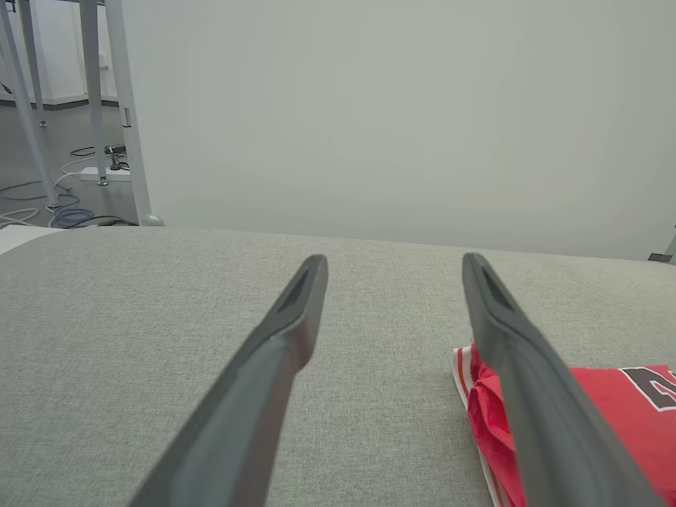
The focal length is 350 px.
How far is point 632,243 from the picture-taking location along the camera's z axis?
28.21 inches

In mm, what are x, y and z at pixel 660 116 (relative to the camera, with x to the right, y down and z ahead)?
(627, -268, 572)

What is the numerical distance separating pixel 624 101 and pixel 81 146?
2.32 meters

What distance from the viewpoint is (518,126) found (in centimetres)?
61.3

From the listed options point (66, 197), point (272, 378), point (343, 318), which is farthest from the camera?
point (66, 197)

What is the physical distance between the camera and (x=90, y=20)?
3.831ft

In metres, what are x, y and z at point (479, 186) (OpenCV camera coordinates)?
(0.296, -0.140, 0.682)

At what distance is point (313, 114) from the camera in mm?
642

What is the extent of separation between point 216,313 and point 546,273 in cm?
42.1

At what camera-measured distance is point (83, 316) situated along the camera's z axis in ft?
1.06

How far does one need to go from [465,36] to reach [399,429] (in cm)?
60.9

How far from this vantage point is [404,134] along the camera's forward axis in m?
0.64

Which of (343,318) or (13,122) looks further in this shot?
(13,122)

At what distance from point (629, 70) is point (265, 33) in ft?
2.15

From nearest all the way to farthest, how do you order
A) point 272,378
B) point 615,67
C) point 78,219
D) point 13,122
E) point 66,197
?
point 272,378 → point 615,67 → point 78,219 → point 66,197 → point 13,122

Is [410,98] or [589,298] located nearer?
[589,298]

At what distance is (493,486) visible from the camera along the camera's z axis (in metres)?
0.21

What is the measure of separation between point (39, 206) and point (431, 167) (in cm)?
144.9

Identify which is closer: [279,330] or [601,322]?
[279,330]

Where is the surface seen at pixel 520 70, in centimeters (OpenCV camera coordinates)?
(32.5, -32.9, 56.4)

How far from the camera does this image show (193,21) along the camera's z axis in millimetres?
583

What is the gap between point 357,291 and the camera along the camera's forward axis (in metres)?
0.37

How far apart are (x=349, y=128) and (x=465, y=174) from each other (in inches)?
9.86
